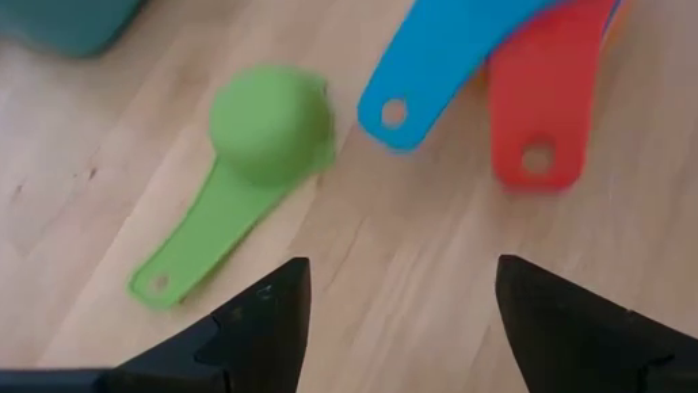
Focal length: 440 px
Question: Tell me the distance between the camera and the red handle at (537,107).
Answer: 141 millimeters, roughly.

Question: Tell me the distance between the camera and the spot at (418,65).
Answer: It's about 154 millimeters away.

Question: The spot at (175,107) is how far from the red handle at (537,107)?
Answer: My estimate is 198 millimeters.

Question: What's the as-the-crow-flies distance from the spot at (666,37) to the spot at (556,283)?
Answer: Roughly 176 millimeters.

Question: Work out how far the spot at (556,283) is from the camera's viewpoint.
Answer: 85 millimeters, roughly.

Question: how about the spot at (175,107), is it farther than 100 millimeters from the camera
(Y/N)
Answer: Y

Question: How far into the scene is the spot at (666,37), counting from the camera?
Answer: I'd say 195 millimeters.

